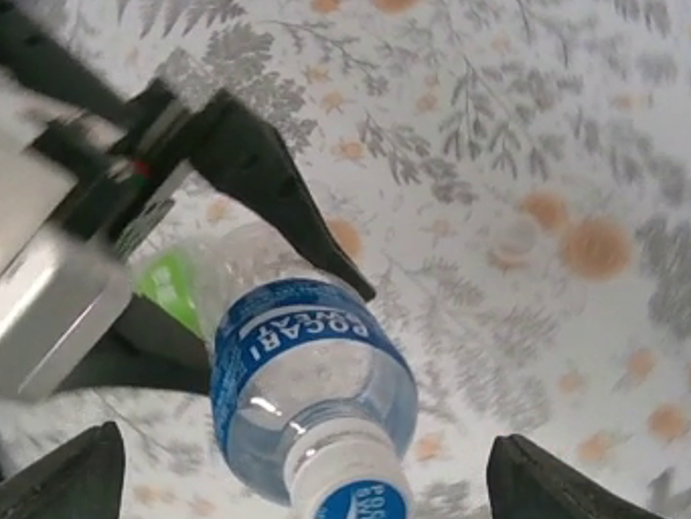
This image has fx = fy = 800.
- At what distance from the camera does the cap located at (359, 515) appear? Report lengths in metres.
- 0.195 metres.
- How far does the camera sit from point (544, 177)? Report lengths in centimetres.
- 53.6 centimetres.
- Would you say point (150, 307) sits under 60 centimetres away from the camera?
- Yes.
